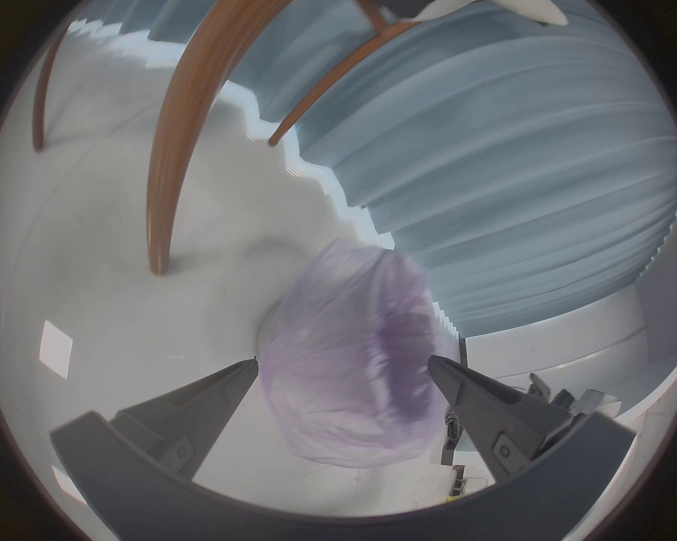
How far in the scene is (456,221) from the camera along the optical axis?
64.2cm

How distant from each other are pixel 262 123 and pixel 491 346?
2.901 m

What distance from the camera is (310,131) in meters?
0.433

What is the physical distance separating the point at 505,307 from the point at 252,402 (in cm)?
178.6

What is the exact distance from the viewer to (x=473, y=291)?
103.3cm

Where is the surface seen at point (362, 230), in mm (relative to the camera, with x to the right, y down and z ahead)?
(94, -155, 696)

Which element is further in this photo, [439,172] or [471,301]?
[471,301]

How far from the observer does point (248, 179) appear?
1.159ft

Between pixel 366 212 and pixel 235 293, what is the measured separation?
1.863 ft

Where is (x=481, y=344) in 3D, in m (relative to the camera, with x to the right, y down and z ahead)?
(1.838, 0.952, 1.872)

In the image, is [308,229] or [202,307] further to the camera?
[308,229]

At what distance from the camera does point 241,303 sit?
0.290 meters

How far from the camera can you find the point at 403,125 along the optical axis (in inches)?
16.21

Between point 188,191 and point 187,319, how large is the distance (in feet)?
0.717

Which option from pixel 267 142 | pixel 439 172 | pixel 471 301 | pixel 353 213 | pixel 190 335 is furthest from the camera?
pixel 471 301

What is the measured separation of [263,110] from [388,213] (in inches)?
20.55

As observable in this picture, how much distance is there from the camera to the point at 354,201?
0.571m

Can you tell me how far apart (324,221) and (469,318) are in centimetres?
166.4

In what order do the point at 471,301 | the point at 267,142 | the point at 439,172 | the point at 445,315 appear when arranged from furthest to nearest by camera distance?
the point at 445,315, the point at 471,301, the point at 439,172, the point at 267,142

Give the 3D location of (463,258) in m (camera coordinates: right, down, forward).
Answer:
(0.614, -0.058, 0.786)

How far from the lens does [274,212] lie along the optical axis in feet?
1.287

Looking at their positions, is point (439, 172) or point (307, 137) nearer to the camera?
point (307, 137)

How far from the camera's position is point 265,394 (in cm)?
26.9
